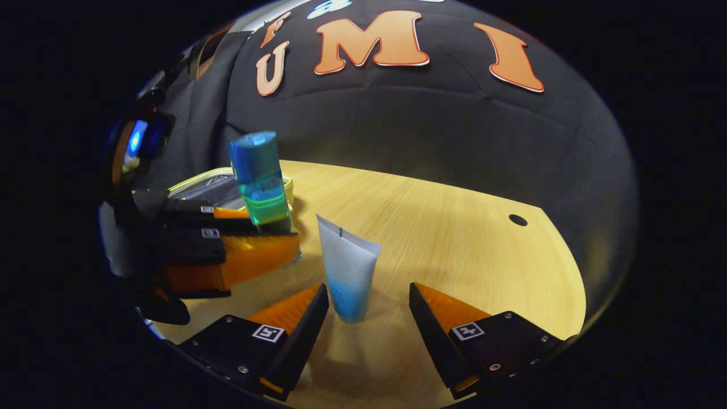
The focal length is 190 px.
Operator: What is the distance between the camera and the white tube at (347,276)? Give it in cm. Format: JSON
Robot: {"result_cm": 12.5}
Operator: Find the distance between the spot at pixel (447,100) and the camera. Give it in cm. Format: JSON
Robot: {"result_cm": 34.1}
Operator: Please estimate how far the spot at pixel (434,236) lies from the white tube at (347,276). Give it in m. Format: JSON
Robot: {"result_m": 0.223}
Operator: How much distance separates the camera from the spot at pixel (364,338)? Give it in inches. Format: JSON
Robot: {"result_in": 5.7}
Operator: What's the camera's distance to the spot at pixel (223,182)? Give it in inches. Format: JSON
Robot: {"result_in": 13.3}
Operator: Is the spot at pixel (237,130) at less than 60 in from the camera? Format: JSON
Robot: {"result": true}
